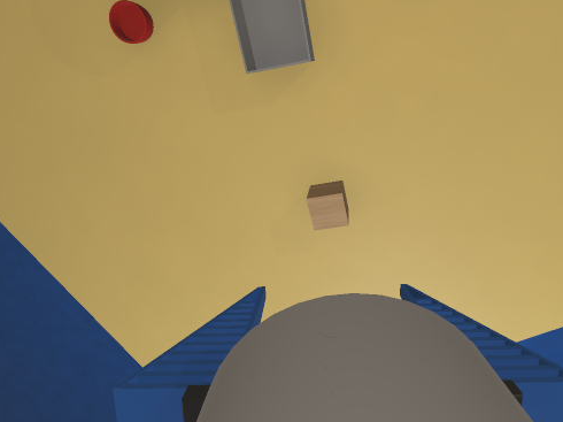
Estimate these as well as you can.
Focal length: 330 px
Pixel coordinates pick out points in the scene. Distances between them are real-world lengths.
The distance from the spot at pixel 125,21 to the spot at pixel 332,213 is 10.6 inches.
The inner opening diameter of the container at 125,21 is 1.3 inches.
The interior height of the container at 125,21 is 0.4 inches.
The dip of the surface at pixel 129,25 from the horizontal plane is 1 degree.
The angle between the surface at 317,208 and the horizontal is 0 degrees.
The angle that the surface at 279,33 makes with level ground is 0 degrees.
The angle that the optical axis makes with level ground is 62 degrees.
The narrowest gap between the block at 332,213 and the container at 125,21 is 8.4 inches.
